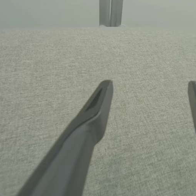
Q: Does the spot at pixel 65,116 appear closer to the camera than the spot at pixel 89,110 in this picture? Write 1 for yes and 0 for no.
A: 0
Q: Does the spot at pixel 46,5 appear closer to the camera than the spot at pixel 147,135 in this picture? Write 1 for yes and 0 for no.
A: 0
Q: Does the spot at pixel 149,152 appear closer to the camera than the spot at pixel 61,121 in this picture? Write 1 for yes and 0 for no.
A: 1
Q: If I'm looking through this camera, how far away is the spot at pixel 113,152, in centimeters?
A: Estimated at 15.1 centimetres.
